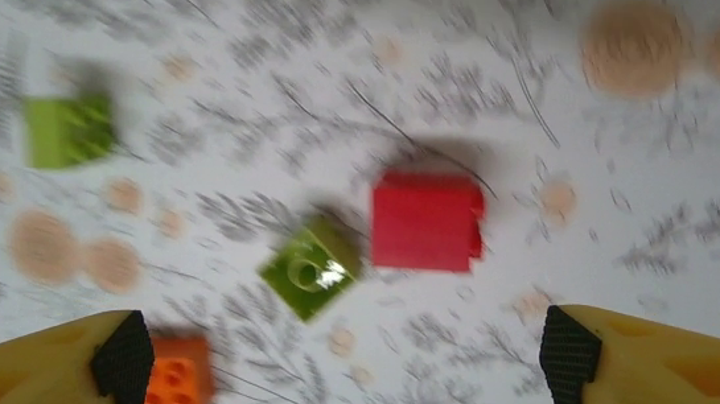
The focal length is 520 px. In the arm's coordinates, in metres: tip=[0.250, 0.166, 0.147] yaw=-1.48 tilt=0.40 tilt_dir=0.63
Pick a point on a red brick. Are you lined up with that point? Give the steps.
Red brick: at (428, 222)
Where the gripper would land: (401, 204)
Offset right in the image ≈ 0.011 m
Offset up in the image ≈ -0.006 m
Image right, in the arm's axes = (cos(yaw), sin(yaw)) = (cos(-1.48), sin(-1.48)) = (0.091, -0.996)
Image up, in the arm's axes = (-sin(yaw), cos(yaw)) = (0.996, 0.091)
Move = offset right × image right + offset up × image up = 0.011 × (0.091, -0.996) + (-0.006) × (0.996, 0.091) = (-0.005, -0.012) m
Goal = tip + move = (0.250, 0.166) + (-0.005, -0.012) = (0.245, 0.154) m
Distance to move = √((-0.005)² + (-0.012)²) = 0.013 m
Lined up (within 0.02 m)? 0.013 < 0.02, so yes
